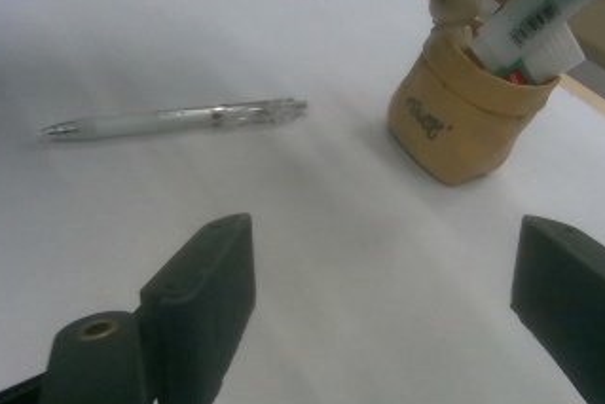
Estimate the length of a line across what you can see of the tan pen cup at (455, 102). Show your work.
Actual size ≈ 7.6 cm
Opposite edges: (409, 73), (515, 140)
Apparent size = √((515 − 409)² + (140 − 73)²) = 125 px
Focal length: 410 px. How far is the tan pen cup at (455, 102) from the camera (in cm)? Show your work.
Distance from the camera = focal length × actual size / apparent size = 410 × 7.6 / 125 = 24.9 cm
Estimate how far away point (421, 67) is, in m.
0.24
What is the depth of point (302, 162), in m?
0.25
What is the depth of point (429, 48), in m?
0.24
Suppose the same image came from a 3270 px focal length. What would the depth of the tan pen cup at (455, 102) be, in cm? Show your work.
Distance from the camera = focal length × actual size / apparent size = 3270 × 7.6 / 125 = 198.8 cm
